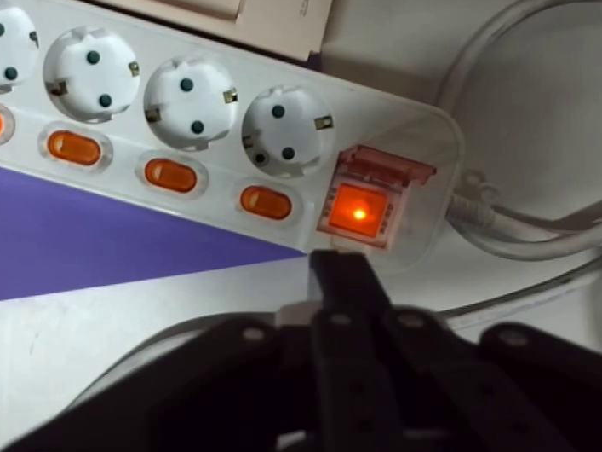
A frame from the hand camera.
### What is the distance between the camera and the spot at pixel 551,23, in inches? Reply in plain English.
The spot at pixel 551,23 sits 12.3 in from the camera.

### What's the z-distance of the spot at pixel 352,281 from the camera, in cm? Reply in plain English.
Seen from the camera, the spot at pixel 352,281 lies at a depth of 15.0 cm.

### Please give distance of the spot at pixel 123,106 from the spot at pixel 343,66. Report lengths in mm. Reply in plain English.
Straight-line distance, the spot at pixel 123,106 to the spot at pixel 343,66: 106 mm.

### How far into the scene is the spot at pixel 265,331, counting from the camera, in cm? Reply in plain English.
The spot at pixel 265,331 has a depth from the camera of 12.1 cm.

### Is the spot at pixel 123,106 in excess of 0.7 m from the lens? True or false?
false

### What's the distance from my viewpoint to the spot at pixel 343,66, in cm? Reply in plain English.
The distance between the lens and the spot at pixel 343,66 is 30.1 cm.

